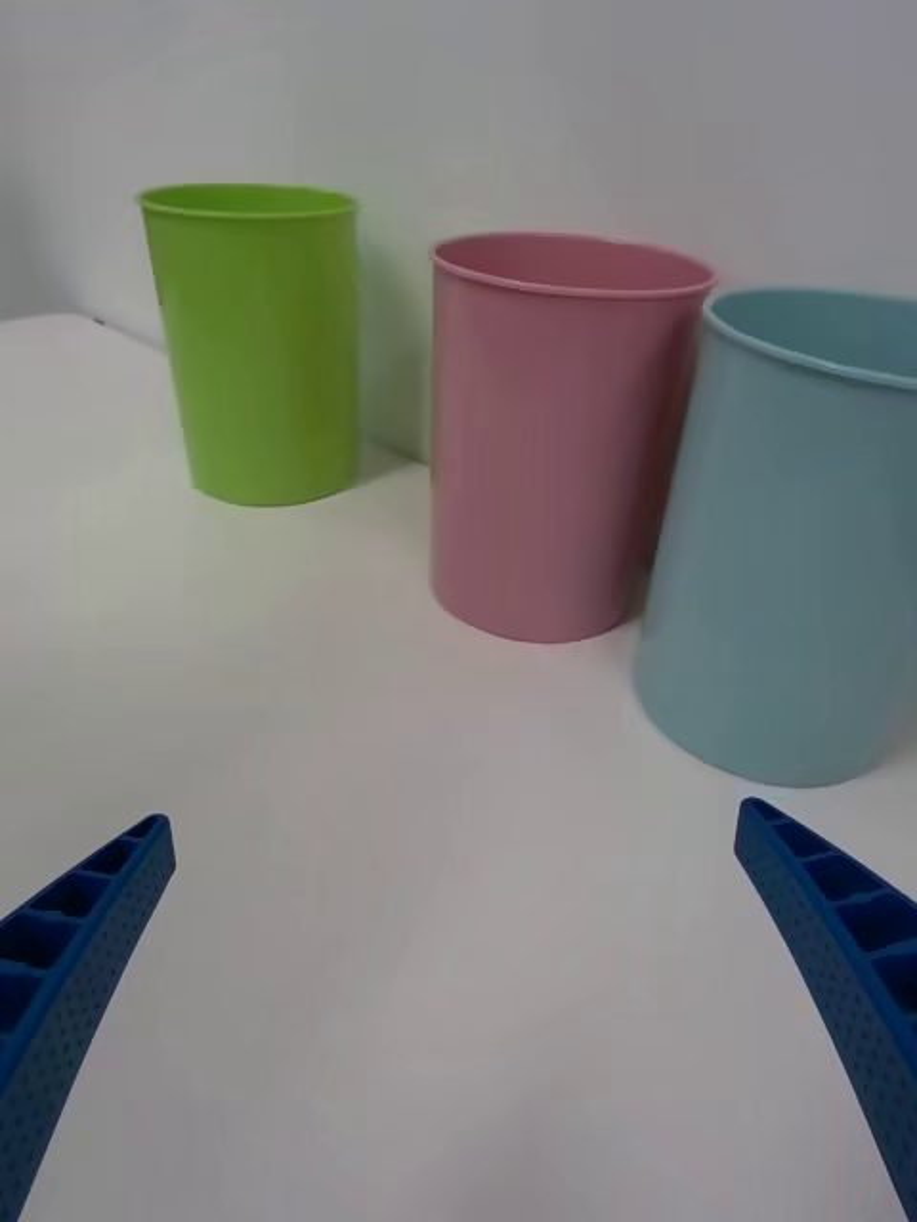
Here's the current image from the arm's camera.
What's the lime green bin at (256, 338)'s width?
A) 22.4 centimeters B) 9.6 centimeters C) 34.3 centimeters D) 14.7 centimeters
D
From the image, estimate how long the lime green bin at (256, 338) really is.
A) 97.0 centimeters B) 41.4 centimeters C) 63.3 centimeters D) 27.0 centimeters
D
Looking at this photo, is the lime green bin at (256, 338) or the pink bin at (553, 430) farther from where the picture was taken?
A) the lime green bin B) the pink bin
A
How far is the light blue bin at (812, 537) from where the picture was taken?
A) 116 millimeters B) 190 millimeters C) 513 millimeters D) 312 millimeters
D
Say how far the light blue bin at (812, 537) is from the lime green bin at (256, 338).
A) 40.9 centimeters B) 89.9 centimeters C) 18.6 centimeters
A
